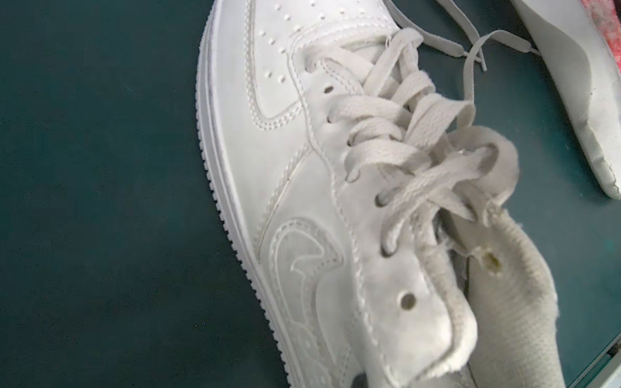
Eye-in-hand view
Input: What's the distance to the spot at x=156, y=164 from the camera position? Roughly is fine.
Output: It's about 17 centimeters away.
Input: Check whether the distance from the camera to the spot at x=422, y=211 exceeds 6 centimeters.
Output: Yep.
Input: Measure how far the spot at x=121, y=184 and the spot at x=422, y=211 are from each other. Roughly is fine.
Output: Best guess: 13 centimeters.
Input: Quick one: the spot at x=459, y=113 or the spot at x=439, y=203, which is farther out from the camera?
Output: The spot at x=459, y=113 is further away.
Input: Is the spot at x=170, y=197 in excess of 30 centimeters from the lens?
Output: Nope.
